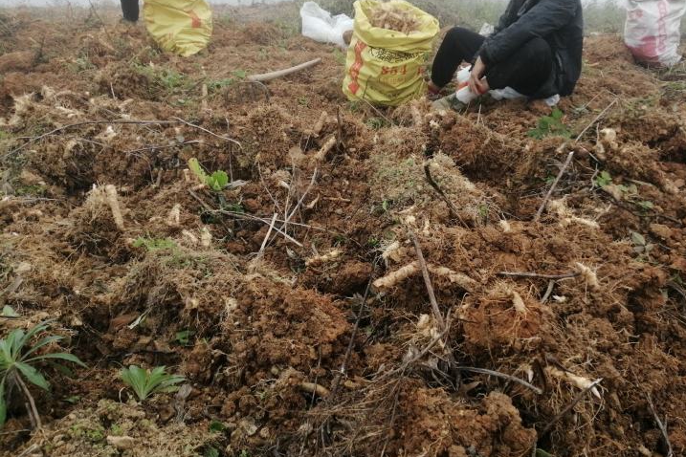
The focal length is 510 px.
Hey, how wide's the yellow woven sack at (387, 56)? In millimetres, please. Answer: 562 millimetres
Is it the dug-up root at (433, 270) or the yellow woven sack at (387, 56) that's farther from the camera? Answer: the yellow woven sack
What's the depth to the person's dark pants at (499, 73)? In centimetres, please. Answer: 268.0 centimetres
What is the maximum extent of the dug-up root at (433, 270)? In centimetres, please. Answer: 32.4 centimetres
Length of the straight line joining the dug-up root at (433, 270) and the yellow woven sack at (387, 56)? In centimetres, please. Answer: 152.3 centimetres
